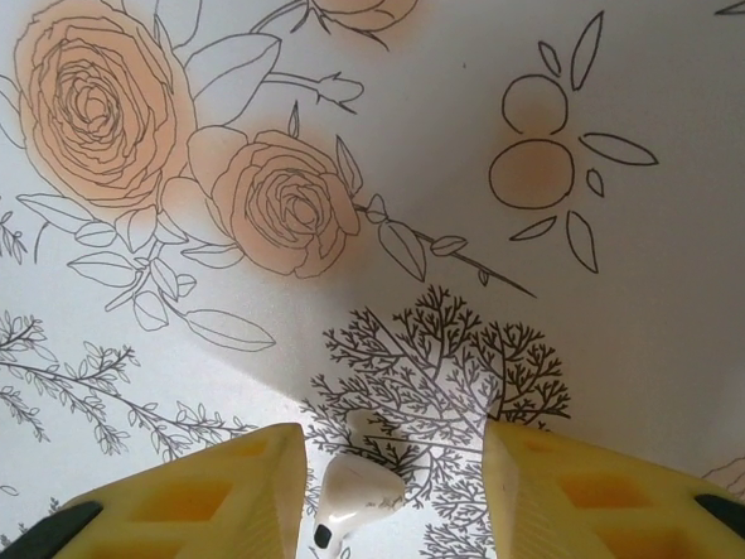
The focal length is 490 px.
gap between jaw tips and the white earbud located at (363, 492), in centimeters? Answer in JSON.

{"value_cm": 1.1}

